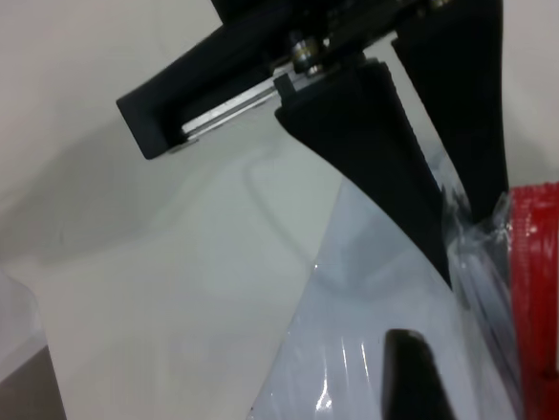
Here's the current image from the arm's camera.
Of the spot at (x=187, y=101) and the spot at (x=259, y=276), which has the smaller depth? The spot at (x=187, y=101) is nearer.
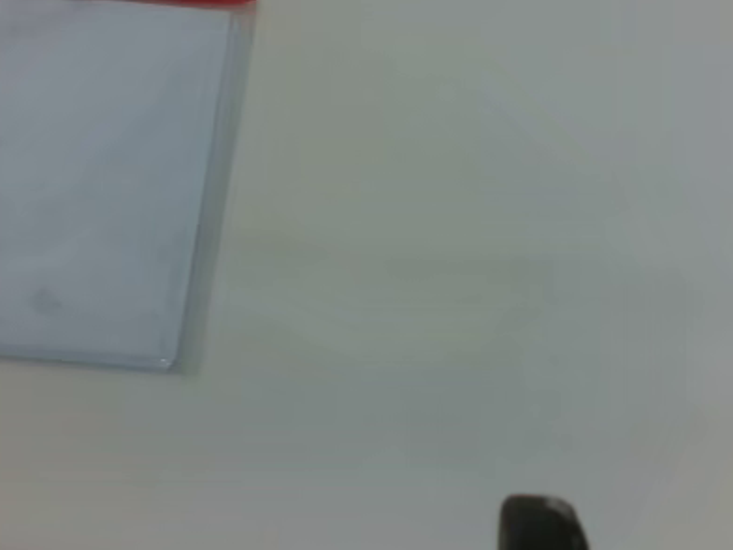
Of the spot at (x=148, y=547) and the spot at (x=494, y=188), which has the smaller depth? The spot at (x=148, y=547) is nearer.
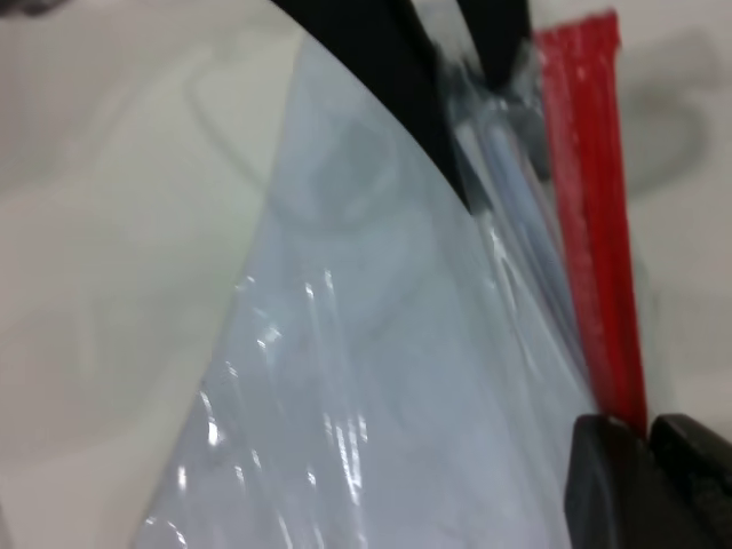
Of the spot at (x=645, y=318) and the spot at (x=128, y=396), which has the smaller depth? The spot at (x=645, y=318) is nearer.
